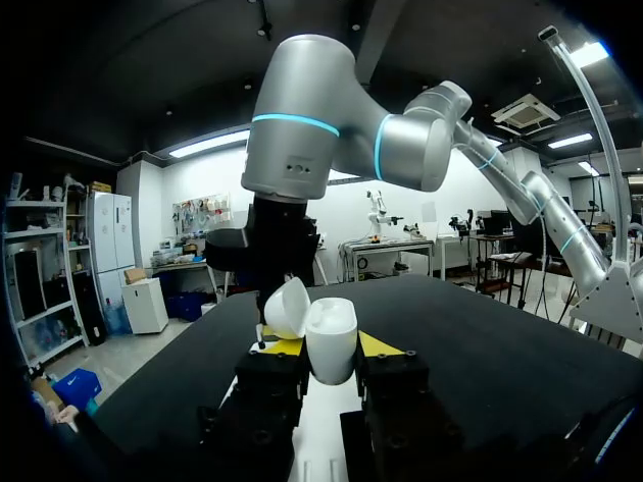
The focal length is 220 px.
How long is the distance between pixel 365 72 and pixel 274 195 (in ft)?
9.447

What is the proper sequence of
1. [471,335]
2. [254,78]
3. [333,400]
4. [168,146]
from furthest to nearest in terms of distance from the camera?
[168,146] > [254,78] > [471,335] > [333,400]

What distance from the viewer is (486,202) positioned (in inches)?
121.02

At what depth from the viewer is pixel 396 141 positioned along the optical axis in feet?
0.701

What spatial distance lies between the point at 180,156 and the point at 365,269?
11.202 feet

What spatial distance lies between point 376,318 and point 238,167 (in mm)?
3327

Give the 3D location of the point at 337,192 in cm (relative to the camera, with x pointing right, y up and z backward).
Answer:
(22.6, 72.0, -310.1)

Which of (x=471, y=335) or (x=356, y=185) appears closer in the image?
(x=471, y=335)

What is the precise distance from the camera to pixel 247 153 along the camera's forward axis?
201 millimetres

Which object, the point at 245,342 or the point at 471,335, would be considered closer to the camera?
the point at 471,335

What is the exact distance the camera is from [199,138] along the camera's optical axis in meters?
2.742

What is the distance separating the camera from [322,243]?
2983 mm

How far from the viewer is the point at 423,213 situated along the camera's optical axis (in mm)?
2821

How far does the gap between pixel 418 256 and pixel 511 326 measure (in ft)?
9.943

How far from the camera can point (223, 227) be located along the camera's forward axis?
10.032ft

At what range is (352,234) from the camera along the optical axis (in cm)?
308.8

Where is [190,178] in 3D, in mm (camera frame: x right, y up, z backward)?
(-2248, 1083, -3086)
